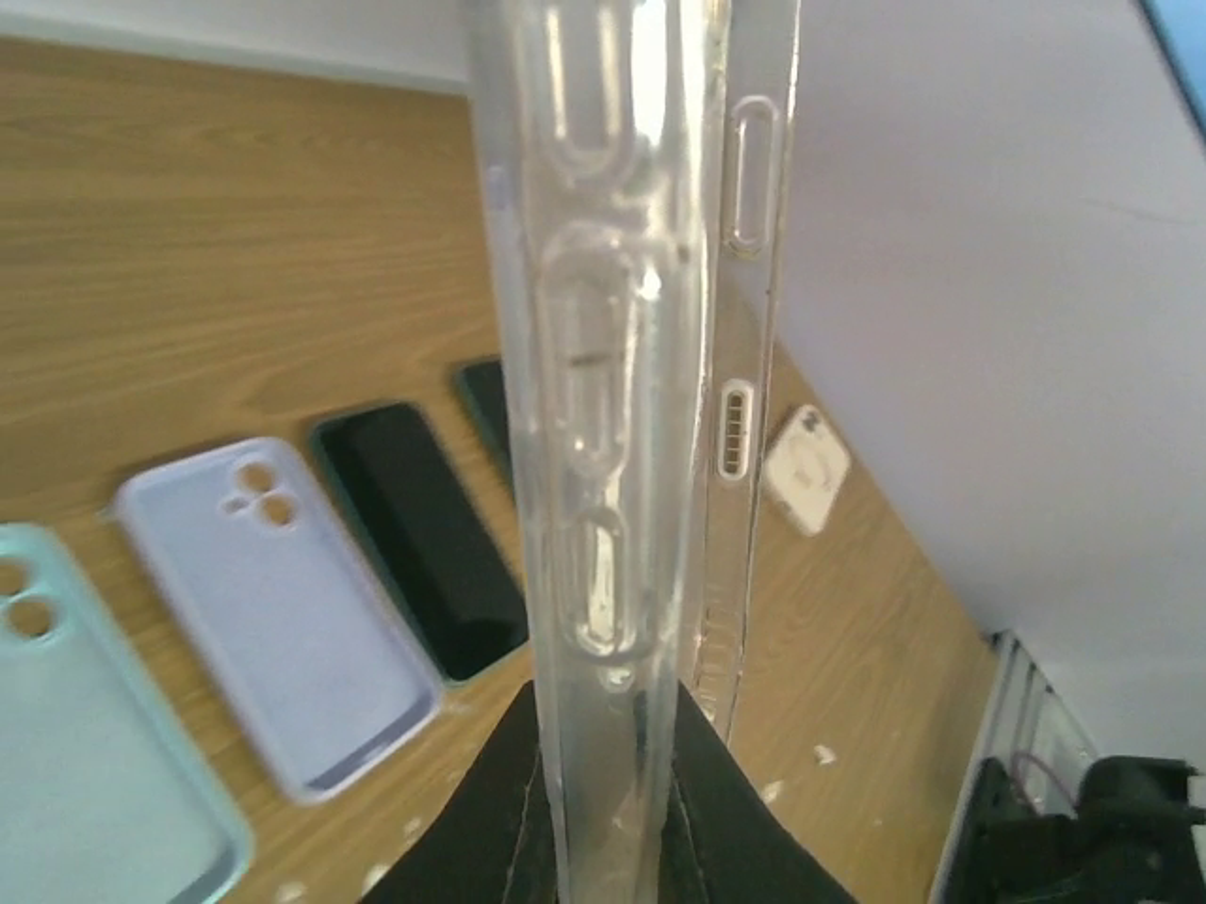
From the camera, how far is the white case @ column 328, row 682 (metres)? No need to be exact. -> 0.31
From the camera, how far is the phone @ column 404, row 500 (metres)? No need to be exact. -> 0.37
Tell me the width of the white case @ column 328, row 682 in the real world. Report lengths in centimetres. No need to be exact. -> 8
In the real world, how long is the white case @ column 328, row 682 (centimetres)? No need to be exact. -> 15
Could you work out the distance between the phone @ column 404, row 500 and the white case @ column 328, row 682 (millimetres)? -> 99
